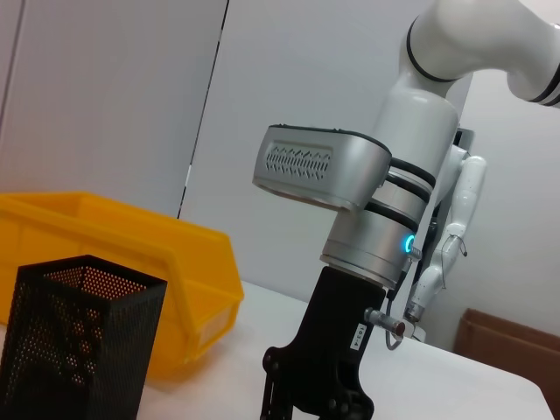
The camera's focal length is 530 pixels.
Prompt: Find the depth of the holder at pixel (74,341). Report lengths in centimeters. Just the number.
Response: 33.2

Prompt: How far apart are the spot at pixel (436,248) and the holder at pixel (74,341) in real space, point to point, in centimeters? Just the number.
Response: 196.9

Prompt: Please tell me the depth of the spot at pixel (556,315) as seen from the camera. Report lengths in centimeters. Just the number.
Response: 246.4

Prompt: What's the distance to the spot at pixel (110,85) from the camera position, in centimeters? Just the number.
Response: 65.7

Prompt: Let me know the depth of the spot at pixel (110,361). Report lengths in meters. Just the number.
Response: 0.341

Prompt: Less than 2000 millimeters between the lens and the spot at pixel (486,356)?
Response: No

